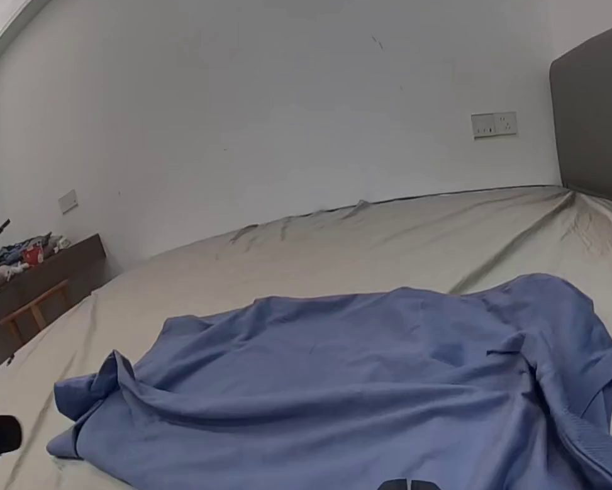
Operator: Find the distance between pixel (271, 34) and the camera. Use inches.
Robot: I'd estimate 54.1 inches.
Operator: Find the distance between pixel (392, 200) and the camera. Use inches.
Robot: I'd estimate 55.4 inches.
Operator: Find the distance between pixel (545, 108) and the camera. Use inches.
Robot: I'd estimate 44.9 inches.
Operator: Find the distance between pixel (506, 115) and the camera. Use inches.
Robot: I'd estimate 47.2 inches.
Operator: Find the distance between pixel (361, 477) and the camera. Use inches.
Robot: I'd estimate 7.4 inches.
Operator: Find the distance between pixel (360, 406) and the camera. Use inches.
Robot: I'd estimate 9.5 inches.
